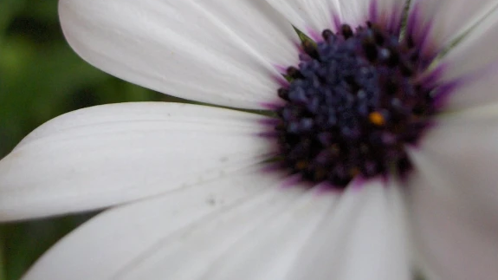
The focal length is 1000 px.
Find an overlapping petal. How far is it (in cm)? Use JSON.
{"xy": [116, 157], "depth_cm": 6.6}
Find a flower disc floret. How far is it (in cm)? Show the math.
Position in the image: (353, 106)
Edges: (298, 172), (409, 38)
Size in the image = sqrt((409 - 298)^2 + (172 - 38)^2) = 174 px
Real size: about 1.3 cm
Depth = focal length * real size / size in the image = 1000 * 1.3 / 174 = 7.5 cm
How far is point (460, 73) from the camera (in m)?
0.067
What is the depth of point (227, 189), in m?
0.067
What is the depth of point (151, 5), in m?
0.070
